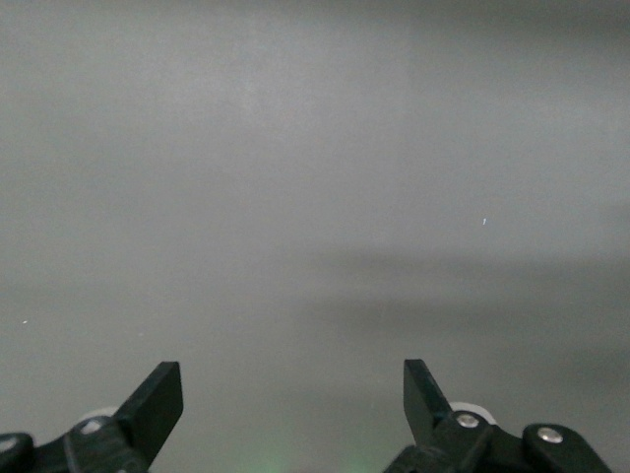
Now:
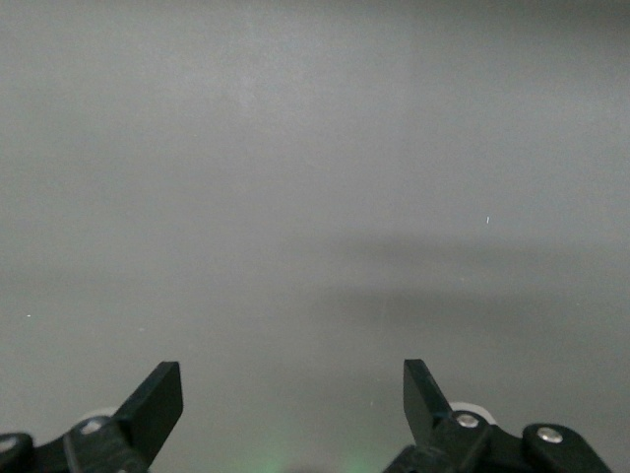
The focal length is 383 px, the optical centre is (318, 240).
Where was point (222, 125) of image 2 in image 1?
[225, 129]
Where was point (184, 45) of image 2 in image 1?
[188, 51]
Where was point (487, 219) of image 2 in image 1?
[484, 221]
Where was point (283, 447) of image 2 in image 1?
[284, 452]
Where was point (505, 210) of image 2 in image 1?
[501, 212]
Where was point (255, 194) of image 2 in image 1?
[257, 197]
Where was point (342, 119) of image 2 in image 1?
[342, 124]
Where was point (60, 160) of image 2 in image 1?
[61, 163]
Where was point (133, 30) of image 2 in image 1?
[137, 35]
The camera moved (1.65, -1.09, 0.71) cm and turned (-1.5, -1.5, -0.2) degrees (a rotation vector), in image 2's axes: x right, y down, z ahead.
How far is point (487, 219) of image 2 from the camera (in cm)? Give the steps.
Same point in image 1: (484, 221)
Lens distortion: small
With the camera's turn undone = (484, 221) rotated by (1.5, 1.5, 0.2) degrees = (496, 211)
Parallax in x = 496 - 487 = 9 px, too small to triangulate
Depth by eye ≈ 52.6 cm
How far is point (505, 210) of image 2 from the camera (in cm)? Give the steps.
Same point in image 1: (501, 212)
Lens distortion: small
With the camera's turn undone = (501, 212) rotated by (1.5, 1.5, 0.2) degrees = (514, 202)
Parallax in x = 514 - 505 = 9 px, too small to triangulate
Depth by eye ≈ 52.1 cm
